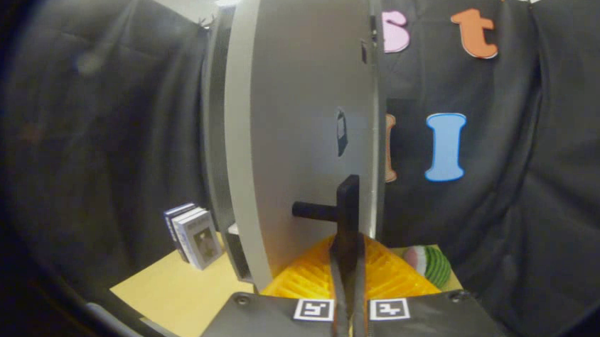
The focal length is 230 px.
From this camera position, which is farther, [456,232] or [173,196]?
[173,196]

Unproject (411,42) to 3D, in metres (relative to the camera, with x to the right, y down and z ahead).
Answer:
(0.399, -0.545, 0.682)

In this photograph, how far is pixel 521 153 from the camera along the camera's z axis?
0.60m

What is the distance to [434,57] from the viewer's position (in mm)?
664

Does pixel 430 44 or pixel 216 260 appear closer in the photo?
pixel 430 44

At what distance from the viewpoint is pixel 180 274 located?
0.73m

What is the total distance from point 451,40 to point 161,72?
128.0 centimetres

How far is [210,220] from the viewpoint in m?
0.84

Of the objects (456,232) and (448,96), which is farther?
(456,232)

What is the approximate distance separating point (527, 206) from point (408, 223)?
0.54 metres

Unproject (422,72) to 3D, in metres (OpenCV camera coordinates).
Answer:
(0.439, -0.404, 0.701)

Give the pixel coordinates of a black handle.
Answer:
[346,201]

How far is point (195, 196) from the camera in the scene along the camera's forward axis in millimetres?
1111

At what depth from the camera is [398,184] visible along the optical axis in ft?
2.82

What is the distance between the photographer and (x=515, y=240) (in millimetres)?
665

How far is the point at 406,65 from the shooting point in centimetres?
71.8

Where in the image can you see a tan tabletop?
(175,296)

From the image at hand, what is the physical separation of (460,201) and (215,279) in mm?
1014

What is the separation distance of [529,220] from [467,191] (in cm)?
34.6
